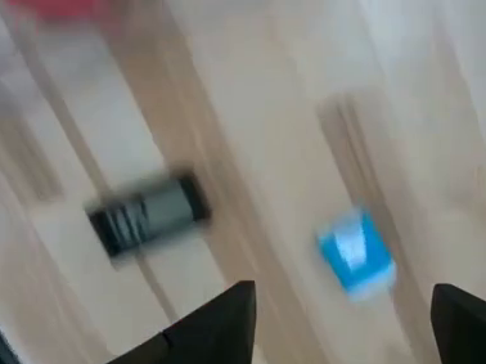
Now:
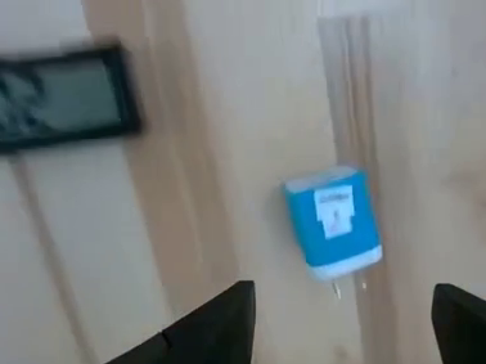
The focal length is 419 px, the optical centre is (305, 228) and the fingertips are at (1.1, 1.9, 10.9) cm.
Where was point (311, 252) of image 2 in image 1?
[343, 277]
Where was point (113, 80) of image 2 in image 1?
[187, 194]
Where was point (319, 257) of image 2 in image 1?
[348, 280]
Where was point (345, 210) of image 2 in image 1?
[359, 242]
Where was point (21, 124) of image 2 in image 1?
[136, 234]
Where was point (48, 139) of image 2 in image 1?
[152, 237]
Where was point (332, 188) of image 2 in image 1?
[346, 230]
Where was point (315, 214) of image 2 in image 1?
[337, 249]
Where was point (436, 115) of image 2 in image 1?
[423, 152]
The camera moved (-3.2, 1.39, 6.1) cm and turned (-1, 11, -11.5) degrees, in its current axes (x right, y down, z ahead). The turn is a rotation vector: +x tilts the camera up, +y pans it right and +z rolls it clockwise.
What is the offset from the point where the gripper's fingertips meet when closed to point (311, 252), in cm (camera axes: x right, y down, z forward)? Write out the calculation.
In image 1: (343, 277)
Lens distortion: small
Corrected for the turn = (343, 277) rotated by (1, -11, 11.5) degrees = (253, 268)
Parallax in x = 253 - 311 = -58 px
Pixels from centre = 253 - 305 = -52 px
Depth = (focal length * move right - pixels from centre * move ahead) / parallax = (419 * (-3.2) - (-52) * 6.1) / (-58) = (-1340.8 - (-317.2)) / (-58) = -1023.6 / (-58) = 17.6 cm
Right of the camera = (x - centre x) * depth / focal length = (311 - 305) * 17.6 / 419 = 0.3 cm
Down from the camera = (y - centre y) * depth / focal length = (252 - 228) * 17.6 / 419 = 1.0 cm
From the fingertips = (right, down, depth) - fingertips = (0.3, 1.0, 17.6) - (1.1, 1.9, 10.9) = (-0.8, -0.9, 6.7) cm
Would closing now pinch that exact spot? no
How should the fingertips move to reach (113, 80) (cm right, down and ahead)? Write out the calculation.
In image 1: (187, 194)
Lens distortion: small
Corrected for the turn = (187, 194) rotated by (1, -11, 11.5) degrees = (105, 151)
Parallax in y = 151 - 80 = 71 px
Pixels from centre = 151 - 228 = -77 px
Depth = (focal length * move down - pixels from centre * move ahead) / parallax = (419 * 1.39 - (-77) * 6.1) / 71 = (582.41 - (-469.7)) / 71 = 1052.11 / 71 = 14.8 cm
Right of the camera = (x - centre x) * depth / focal length = (113 - 305) * 14.8 / 419 = -6.8 cm
Down from the camera = (y - centre y) * depth / focal length = (80 - 228) * 14.8 / 419 = -5.2 cm
From the fingertips = (right, down, depth) - fingertips = (-6.8, -5.2, 14.8) - (1.1, 1.9, 10.9) = (-7.9, -7.1, 3.9) cm
Would closing now pinch that exact spot? no
